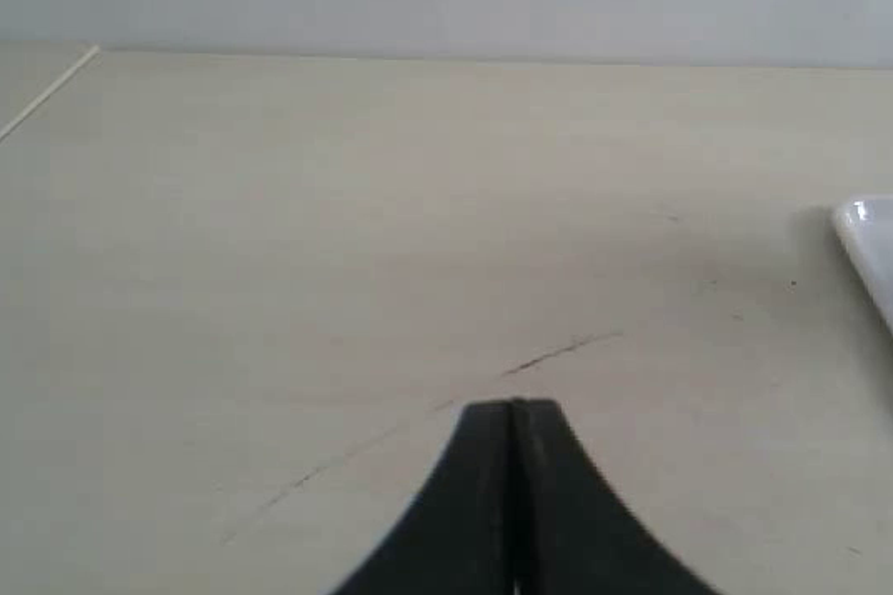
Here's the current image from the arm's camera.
If the camera-carrying gripper advances 0.17m, do the fingertips travel past the point even with the thin dark scratch at [537, 360]? Write 1 for yes and 0 for no.
Answer: 0
Which way — right or left — should the gripper move to line up with the thin dark scratch at [537, 360]?
Answer: right
